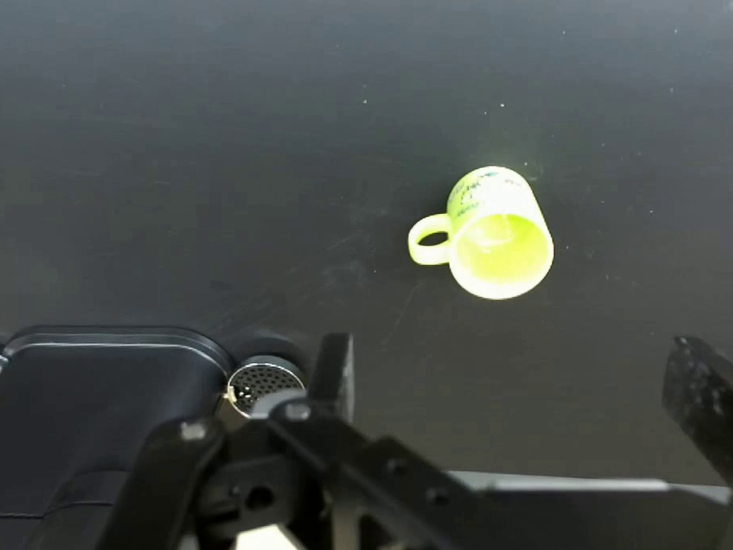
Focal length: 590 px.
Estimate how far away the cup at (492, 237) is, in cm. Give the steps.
Real size ≈ 9.9 cm
Endpoints: (454, 276), (534, 196)
Size in the image = sqrt((534 - 454)^2 + (276 - 196)^2) = 113 px
Depth = focal length * real size / size in the image = 590 * 9.9 / 113 = 51.7 cm
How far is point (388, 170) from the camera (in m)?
0.55
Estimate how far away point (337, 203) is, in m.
0.57
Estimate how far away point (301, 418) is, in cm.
11.2
